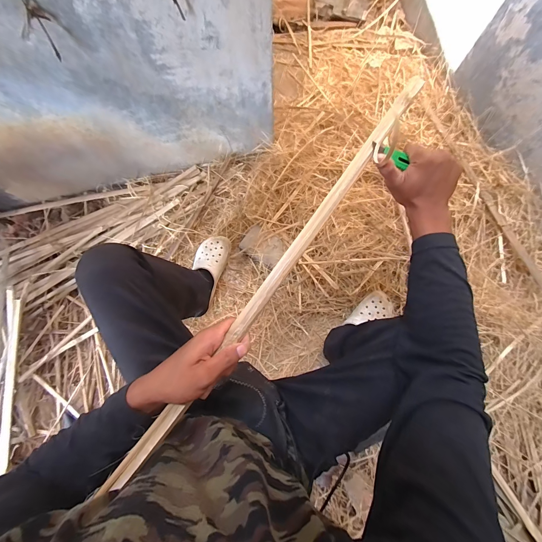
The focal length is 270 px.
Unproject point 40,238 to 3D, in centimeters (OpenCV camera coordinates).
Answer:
(-78.7, -11.2, 92.1)

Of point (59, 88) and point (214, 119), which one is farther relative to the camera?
point (214, 119)

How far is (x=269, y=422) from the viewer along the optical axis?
18.40 inches

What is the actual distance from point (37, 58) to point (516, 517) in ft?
5.145

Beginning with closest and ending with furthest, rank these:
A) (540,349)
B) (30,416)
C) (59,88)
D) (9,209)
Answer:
1. (59,88)
2. (540,349)
3. (30,416)
4. (9,209)

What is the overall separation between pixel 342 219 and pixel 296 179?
0.198 metres

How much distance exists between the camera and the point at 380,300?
0.790 meters

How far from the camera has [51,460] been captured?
0.314 metres

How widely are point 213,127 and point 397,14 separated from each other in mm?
995

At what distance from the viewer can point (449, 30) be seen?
1.011 meters

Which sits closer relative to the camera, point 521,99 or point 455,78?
point 521,99

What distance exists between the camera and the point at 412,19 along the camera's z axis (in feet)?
3.690

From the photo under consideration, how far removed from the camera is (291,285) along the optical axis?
856 millimetres

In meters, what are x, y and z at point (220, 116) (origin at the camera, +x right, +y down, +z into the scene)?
(-0.151, -0.460, 0.803)

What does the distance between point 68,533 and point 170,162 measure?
3.098 ft

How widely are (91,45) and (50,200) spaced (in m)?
0.614

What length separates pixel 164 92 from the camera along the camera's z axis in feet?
2.218

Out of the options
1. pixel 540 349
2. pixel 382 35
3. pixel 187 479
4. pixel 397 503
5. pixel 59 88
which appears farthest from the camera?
pixel 382 35

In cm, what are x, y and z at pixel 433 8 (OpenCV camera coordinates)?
(63.4, -102.3, 105.5)

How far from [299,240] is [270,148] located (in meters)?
0.689

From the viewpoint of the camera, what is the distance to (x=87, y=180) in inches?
35.74

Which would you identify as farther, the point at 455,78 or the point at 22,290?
the point at 455,78

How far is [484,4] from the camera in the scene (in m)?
0.935
